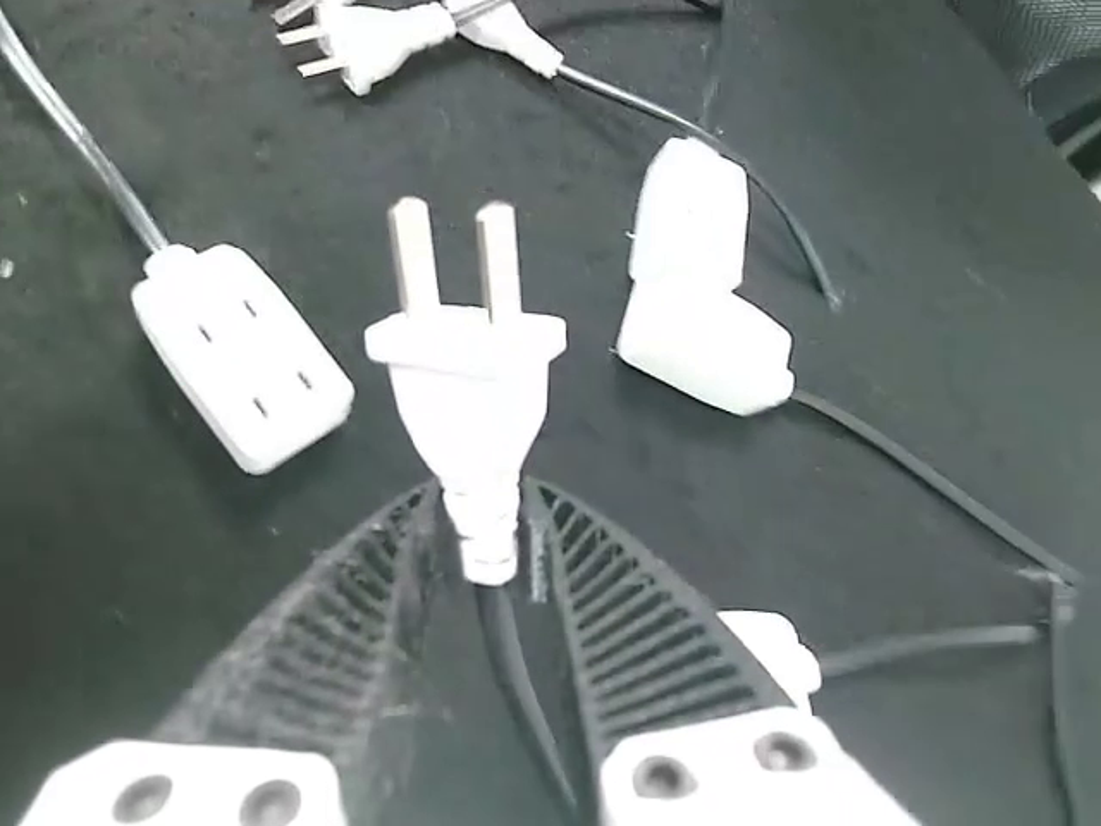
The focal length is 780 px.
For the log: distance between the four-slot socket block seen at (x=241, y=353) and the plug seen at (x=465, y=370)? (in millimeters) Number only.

97

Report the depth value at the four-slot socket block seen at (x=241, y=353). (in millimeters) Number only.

183

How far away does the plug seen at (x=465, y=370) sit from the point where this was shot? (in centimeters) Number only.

10.8

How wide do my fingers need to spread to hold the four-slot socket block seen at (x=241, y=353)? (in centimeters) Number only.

3.2

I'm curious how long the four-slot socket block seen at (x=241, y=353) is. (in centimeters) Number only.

5.9

